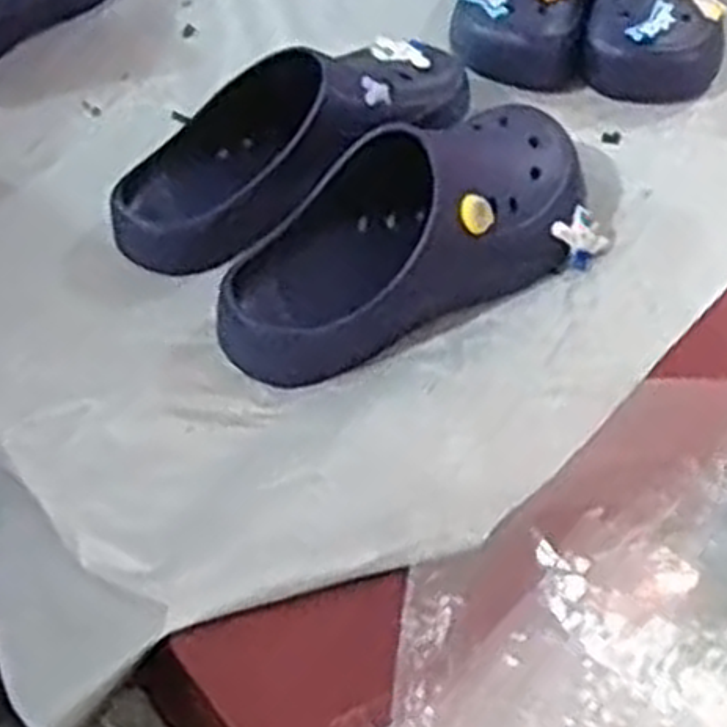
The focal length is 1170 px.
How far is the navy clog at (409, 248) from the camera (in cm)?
77.1
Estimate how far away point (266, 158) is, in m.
0.794
